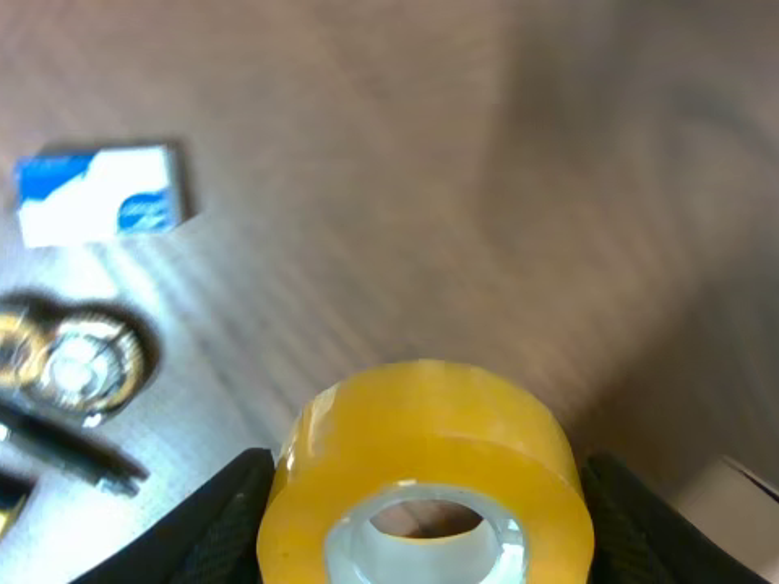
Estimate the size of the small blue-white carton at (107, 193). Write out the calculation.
Physical size ≈ 5.6 cm
Edge pixels: (18, 203), (176, 187)
Apparent size = √((176 − 18)² + (203 − 187)²) = 159 px
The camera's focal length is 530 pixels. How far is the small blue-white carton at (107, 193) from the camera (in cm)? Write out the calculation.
Depth = focal length × physical size / apparent size = 530 × 5.6 / 159 = 18.7 cm
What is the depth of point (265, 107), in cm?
21.2
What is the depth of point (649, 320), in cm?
26.4
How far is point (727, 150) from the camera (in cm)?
24.8
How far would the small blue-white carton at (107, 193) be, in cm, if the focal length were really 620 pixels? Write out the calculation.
Depth = focal length × physical size / apparent size = 620 × 5.6 / 159 = 21.8 cm
